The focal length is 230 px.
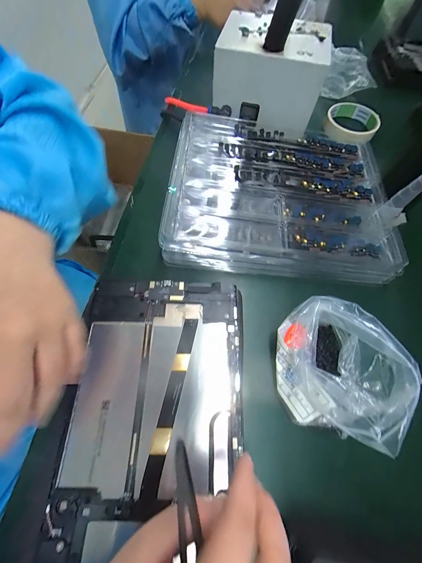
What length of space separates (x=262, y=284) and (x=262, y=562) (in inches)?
8.80

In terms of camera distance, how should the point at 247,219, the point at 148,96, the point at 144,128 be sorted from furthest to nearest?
the point at 144,128 → the point at 148,96 → the point at 247,219

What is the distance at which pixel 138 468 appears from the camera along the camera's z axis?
0.186m

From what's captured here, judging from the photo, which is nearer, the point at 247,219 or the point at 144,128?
the point at 247,219

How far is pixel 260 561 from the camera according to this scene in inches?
4.39

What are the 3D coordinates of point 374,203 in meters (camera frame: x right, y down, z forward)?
(0.208, -0.099, 0.296)

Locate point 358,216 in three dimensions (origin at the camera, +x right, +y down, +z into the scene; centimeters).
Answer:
(18.7, -8.2, 29.5)

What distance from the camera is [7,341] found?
0.428 feet

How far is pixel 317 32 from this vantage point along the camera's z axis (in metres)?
0.331

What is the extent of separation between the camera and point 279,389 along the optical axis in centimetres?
22.5

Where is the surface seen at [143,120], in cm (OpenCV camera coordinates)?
(-22.5, -53.8, 77.6)

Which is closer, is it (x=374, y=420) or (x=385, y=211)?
(x=374, y=420)

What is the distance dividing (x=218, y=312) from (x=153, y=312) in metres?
0.067

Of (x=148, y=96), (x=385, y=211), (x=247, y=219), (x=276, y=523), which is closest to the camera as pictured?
(x=276, y=523)

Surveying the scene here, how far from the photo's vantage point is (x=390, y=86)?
48.6cm

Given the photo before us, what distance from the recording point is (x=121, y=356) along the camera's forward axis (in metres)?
0.335

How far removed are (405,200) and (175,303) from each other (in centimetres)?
31.0

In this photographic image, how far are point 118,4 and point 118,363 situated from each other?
2.314ft

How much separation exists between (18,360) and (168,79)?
67.6 centimetres

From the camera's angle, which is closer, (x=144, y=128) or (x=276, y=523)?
(x=276, y=523)

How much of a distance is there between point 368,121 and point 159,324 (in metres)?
0.505

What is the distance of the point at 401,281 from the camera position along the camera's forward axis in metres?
0.711

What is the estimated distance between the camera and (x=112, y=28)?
1.638 feet
